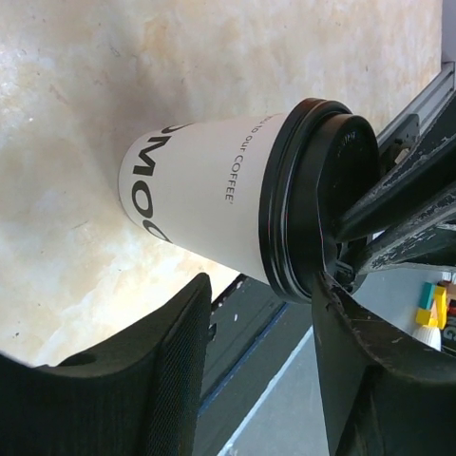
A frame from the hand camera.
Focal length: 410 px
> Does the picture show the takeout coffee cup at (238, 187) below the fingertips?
no
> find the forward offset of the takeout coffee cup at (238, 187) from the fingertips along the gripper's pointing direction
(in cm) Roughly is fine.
about 4 cm
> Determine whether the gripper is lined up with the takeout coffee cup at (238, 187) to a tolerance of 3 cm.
yes
